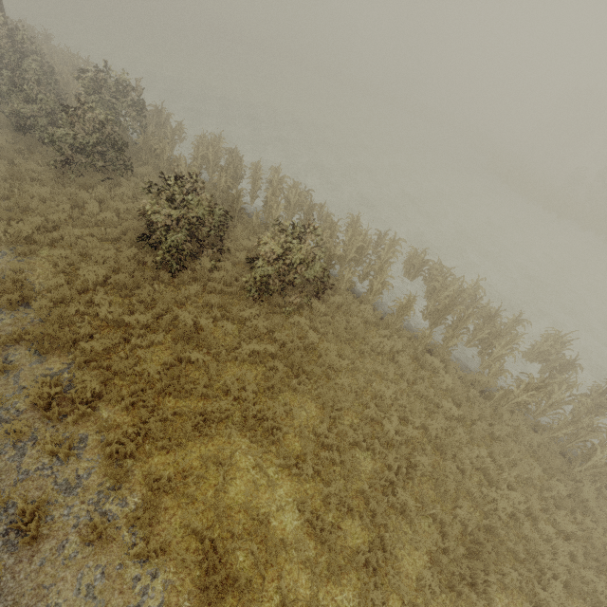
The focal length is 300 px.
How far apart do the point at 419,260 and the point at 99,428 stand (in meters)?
12.7

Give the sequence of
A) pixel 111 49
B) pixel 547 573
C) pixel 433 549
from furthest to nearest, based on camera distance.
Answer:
pixel 111 49 > pixel 547 573 > pixel 433 549

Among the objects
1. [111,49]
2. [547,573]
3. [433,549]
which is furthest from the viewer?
[111,49]

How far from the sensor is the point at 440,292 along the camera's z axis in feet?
39.2

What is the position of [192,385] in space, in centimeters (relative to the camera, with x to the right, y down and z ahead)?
(-260, 192, 709)

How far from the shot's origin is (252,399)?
25.7 ft

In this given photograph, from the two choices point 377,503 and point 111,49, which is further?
point 111,49

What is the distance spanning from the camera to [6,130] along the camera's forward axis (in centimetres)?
1288

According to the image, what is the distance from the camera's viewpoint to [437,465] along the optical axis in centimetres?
789

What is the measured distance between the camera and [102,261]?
371 inches

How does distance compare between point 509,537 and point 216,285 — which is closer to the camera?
point 509,537

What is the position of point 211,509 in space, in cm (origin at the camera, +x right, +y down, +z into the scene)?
(-178, 397, 585)

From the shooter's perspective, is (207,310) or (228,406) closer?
(228,406)

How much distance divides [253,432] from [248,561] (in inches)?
93.1

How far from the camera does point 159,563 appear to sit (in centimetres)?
502

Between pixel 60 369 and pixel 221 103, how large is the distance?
29.1 m

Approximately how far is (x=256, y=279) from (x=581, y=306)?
19647 millimetres

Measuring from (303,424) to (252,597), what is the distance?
10.8ft

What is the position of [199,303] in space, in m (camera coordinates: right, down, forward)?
(-3.21, 0.01, 9.38)

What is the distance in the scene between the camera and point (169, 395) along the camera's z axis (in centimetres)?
733

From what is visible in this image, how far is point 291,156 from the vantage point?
903 inches

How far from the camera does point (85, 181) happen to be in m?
11.9
